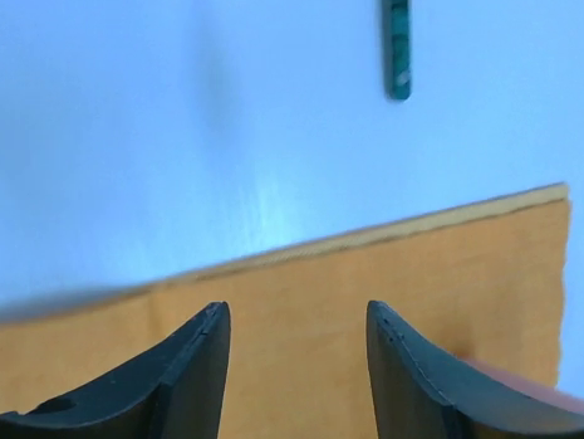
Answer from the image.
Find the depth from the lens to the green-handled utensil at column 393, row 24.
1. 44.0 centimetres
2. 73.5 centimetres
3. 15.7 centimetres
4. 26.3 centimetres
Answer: 4
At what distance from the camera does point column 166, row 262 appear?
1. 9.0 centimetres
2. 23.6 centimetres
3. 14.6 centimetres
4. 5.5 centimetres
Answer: 2
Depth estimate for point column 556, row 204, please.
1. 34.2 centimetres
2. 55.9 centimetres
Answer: 1
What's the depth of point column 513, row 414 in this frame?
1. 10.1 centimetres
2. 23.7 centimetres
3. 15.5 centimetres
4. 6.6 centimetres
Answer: 4
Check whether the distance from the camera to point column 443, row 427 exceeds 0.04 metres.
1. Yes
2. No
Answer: 1
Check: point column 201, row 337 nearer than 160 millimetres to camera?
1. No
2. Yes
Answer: 2
